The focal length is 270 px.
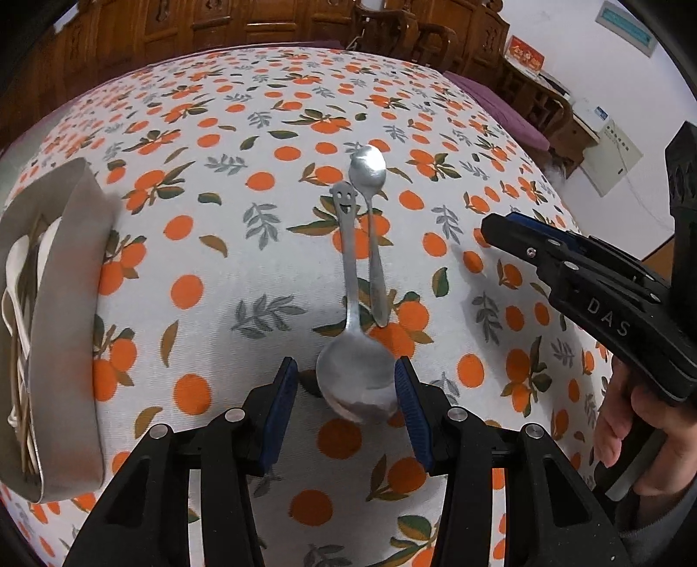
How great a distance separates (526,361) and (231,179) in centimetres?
25.6

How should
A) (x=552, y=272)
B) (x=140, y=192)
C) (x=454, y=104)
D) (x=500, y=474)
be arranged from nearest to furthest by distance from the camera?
(x=552, y=272) → (x=500, y=474) → (x=140, y=192) → (x=454, y=104)

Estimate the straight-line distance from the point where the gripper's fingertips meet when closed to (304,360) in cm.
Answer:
2.2

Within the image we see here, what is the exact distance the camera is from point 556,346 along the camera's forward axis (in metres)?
0.17

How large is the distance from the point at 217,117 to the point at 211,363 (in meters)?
0.24

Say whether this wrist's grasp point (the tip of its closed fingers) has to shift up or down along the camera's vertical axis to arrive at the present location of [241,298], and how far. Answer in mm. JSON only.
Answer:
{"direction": "up", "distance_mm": 34}

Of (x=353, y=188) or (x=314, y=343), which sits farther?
(x=353, y=188)

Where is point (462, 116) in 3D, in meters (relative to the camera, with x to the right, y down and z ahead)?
(0.181, -0.284, 0.324)

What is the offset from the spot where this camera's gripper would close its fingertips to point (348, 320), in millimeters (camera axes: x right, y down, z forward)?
(0, -22, 15)

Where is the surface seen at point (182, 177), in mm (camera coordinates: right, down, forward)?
(-129, -93, 165)

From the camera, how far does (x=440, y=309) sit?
0.530 ft

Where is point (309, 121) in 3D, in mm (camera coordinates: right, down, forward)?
(-38, -175, 224)

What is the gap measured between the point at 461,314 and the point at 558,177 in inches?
67.13

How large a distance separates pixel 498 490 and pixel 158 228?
281mm

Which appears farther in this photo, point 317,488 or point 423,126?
point 423,126

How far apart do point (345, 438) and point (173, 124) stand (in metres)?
0.32

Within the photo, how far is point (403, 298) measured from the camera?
0.16 meters

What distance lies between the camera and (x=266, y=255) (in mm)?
152

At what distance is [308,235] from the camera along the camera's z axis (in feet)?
0.54

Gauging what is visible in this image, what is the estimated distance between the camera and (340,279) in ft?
0.51

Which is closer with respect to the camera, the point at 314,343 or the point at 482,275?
the point at 314,343

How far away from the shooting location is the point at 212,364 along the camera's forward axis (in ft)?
0.40

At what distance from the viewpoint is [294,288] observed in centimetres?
14.7

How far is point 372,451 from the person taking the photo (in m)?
0.12

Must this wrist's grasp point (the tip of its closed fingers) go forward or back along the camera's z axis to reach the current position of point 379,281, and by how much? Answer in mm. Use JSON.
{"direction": "forward", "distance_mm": 30}

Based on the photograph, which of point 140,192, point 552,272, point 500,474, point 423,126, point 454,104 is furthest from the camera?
point 454,104

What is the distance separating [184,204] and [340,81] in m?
0.29
